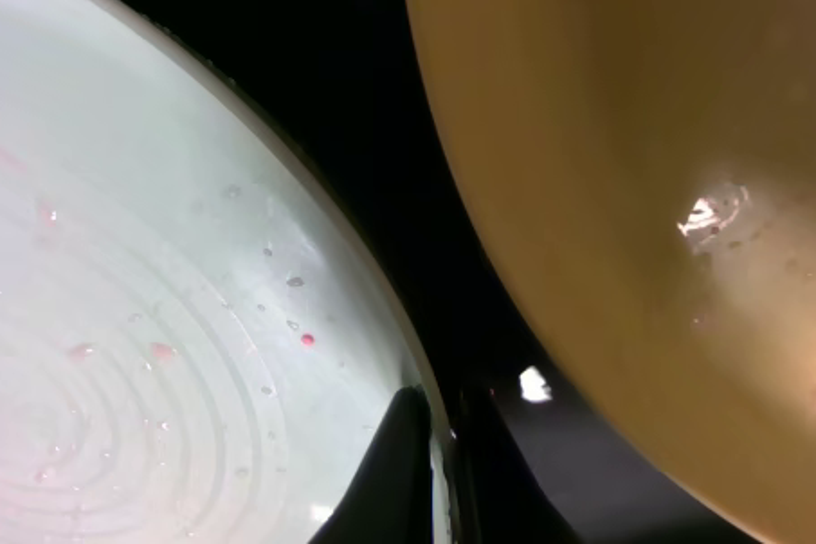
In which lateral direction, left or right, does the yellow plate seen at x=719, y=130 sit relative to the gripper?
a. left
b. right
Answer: b
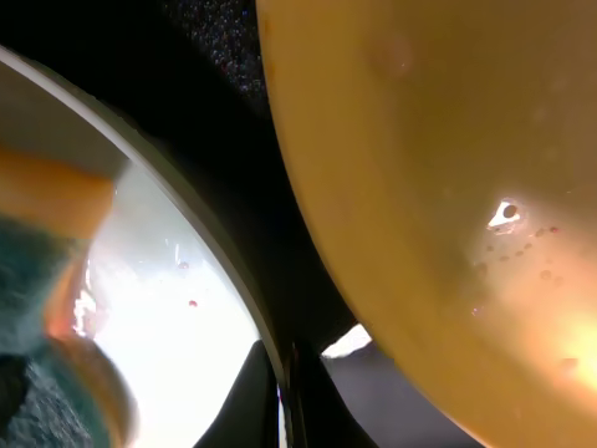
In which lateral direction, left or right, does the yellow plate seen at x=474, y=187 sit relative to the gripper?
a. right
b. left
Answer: a
